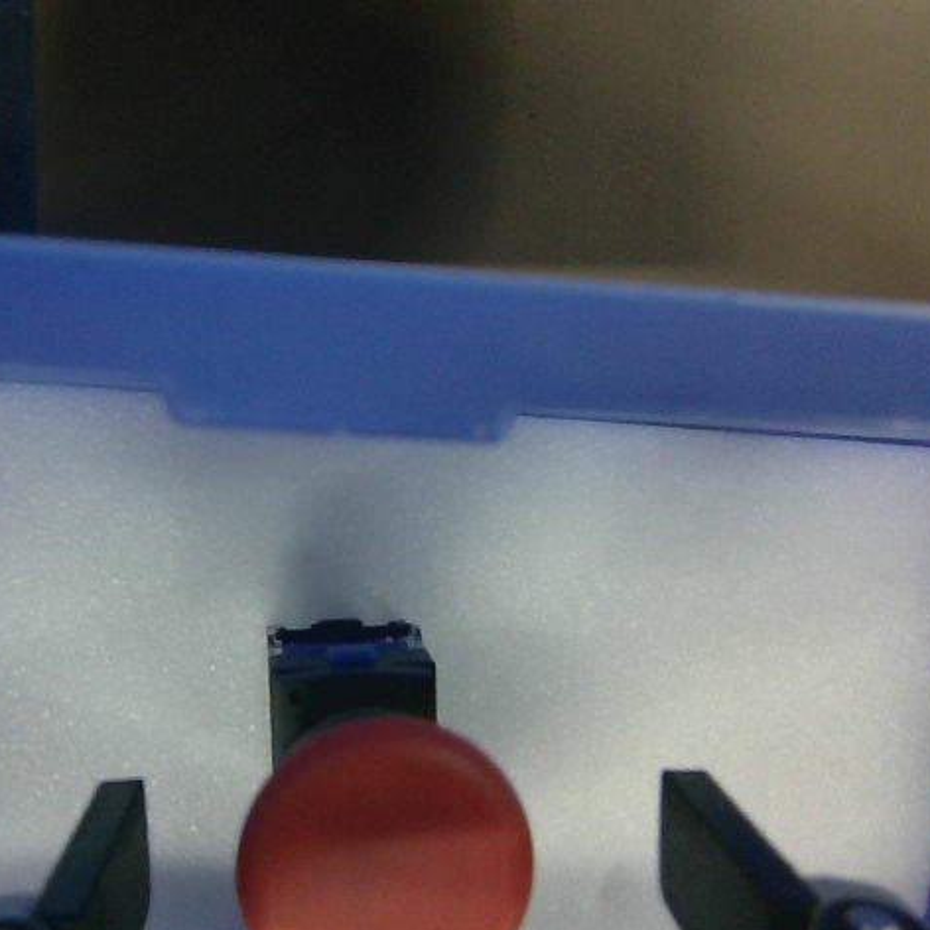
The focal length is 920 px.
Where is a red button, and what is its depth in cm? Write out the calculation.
Pixel: (387, 836)
Endpoints: (245, 830), (527, 830)
Size in the image = 527 − 245 = 282 px
Actual size ≈ 4.1 cm
Distance from the camera = focal length × actual size / size in the image = 920 × 4.1 / 282 = 13.4 cm
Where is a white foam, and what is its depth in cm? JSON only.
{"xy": [22, 586], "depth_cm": 18.9}
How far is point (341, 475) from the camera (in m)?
0.191
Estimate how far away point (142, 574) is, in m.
0.191
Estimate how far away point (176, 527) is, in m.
0.190
